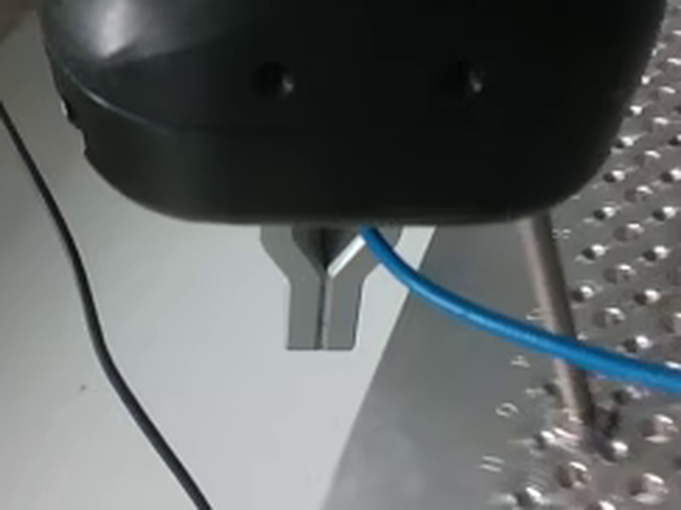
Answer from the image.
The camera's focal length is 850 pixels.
Could you estimate how far the surface at (71, 175) is from the camera?

1.966 meters

Where along the depth axis is the surface at (570, 430), counting from the camera?

0.261 meters

What is the distance between the camera and the surface at (63, 158)?

2.046 meters

Ranking the surface at (564, 402) and the surface at (121, 270) by distance from the camera, which comes out farther?

The surface at (121, 270)

